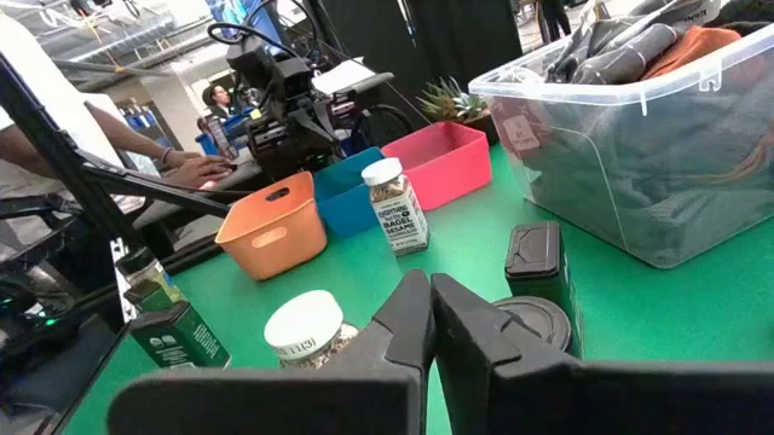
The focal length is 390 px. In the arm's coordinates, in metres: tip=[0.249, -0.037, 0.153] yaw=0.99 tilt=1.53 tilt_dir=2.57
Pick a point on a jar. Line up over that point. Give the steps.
Jar: pixel (307, 331)
Going straight down, the gripper lands: below the image
Error right in the image ≈ -0.081 m
Error up in the image ≈ 0.080 m
Image right, in the arm's axes = (cos(yaw), sin(yaw)) = (cos(0.99), sin(0.99)) = (0.549, 0.836)
Image up, in the arm's axes = (-sin(yaw), cos(yaw)) = (-0.836, 0.549)
Move = error right × image right + error up × image up = -0.081 × (0.549, 0.836) + 0.080 × (-0.836, 0.549) = (-0.111, -0.024) m
New position = tip + move = (0.249, -0.037) + (-0.111, -0.024) = (0.138, -0.061) m
Length of the move = √((-0.111)² + (-0.024)²) = 0.114 m
Already lined up (within 0.02 m)? 0.114 ≥ 0.02, so no
